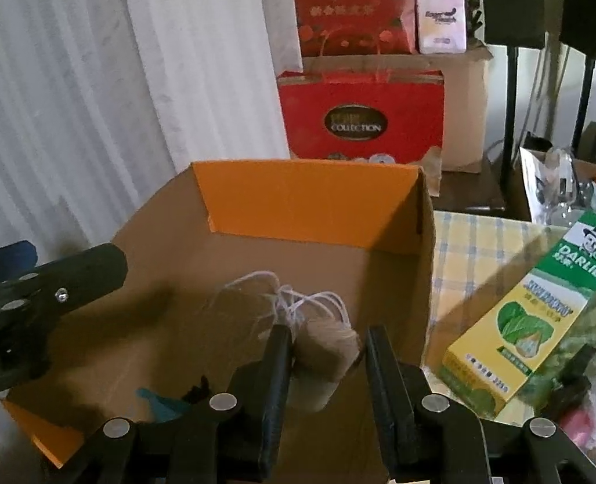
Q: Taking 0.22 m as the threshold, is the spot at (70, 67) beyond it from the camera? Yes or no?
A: yes
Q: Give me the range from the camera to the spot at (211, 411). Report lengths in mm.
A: 76
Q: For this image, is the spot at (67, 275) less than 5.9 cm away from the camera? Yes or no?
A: no
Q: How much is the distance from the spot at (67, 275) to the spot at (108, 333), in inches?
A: 8.1
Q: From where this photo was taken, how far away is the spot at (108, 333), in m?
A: 0.281
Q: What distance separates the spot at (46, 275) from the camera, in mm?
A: 101
